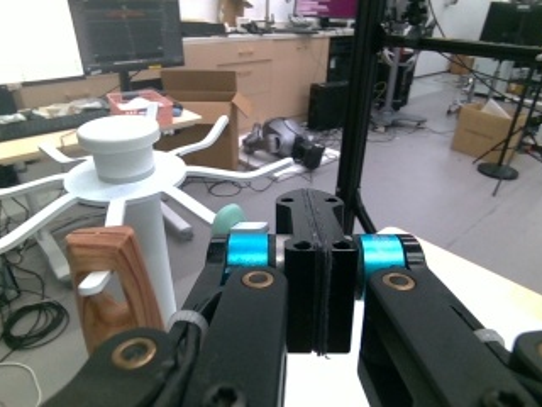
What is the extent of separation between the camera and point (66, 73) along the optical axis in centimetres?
151.0

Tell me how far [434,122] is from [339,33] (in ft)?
4.450

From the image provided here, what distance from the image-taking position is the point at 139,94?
5.420ft

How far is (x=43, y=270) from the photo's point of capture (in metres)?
1.658

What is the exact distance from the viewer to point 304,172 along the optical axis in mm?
2656

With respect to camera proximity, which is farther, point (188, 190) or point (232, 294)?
point (188, 190)

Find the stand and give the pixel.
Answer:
[121,160]

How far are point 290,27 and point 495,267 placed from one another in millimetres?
2645

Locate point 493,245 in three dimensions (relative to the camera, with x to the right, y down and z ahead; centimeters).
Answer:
(118.4, 22.1, 194.4)

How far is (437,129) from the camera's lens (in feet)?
11.862

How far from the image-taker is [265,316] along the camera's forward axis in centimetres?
6.1

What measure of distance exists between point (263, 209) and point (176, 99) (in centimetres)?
101.3

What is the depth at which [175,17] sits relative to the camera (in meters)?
1.788

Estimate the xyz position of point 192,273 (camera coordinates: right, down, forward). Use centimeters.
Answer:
(-35.9, 32.0, 167.6)

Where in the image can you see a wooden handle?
[110, 284]

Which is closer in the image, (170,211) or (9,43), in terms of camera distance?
(9,43)

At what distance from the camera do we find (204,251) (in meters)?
1.823

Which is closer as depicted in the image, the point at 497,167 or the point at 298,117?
the point at 497,167

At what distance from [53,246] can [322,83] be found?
2635 millimetres
